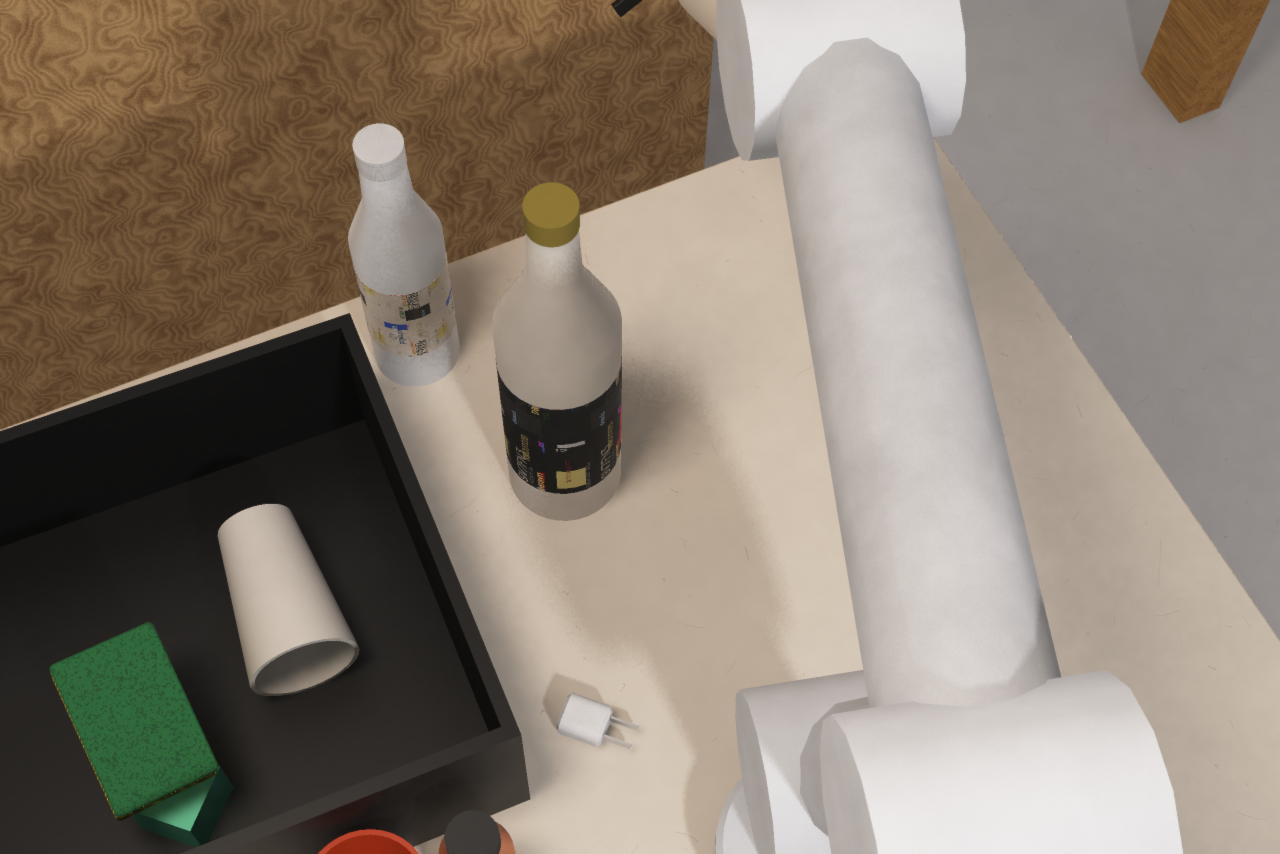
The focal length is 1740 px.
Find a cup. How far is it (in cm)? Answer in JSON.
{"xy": [282, 604], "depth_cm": 105.5}
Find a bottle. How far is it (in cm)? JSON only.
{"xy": [401, 265], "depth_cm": 108.6}
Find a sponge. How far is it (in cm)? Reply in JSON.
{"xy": [134, 720], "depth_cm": 98.9}
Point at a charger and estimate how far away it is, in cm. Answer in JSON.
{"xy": [589, 721], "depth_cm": 107.5}
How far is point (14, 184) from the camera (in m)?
1.470
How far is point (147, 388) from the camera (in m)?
1.069
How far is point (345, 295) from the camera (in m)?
1.811
